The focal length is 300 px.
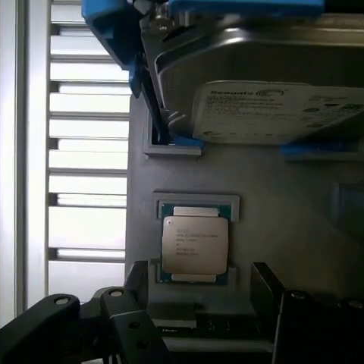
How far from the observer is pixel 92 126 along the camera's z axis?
21.2 centimetres

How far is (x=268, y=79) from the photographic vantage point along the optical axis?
3.14 inches

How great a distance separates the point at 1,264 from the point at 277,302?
197 millimetres

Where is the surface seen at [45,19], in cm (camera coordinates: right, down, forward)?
(-9.7, -11.5, 20.8)

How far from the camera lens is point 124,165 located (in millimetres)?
212

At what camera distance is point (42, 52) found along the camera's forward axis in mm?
210

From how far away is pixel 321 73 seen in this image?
0.07m

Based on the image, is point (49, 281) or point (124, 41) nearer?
point (124, 41)

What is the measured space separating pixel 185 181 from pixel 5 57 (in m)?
0.15

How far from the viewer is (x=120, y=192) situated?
8.39 inches

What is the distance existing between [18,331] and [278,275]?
0.563 ft

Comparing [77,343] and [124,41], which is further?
[77,343]

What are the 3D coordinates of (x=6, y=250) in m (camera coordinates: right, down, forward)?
(-0.128, 0.049, 0.211)

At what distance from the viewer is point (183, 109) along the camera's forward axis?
0.373 feet

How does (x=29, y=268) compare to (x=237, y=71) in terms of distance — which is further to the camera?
(x=29, y=268)

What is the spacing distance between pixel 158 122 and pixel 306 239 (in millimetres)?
133

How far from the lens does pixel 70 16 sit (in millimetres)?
210
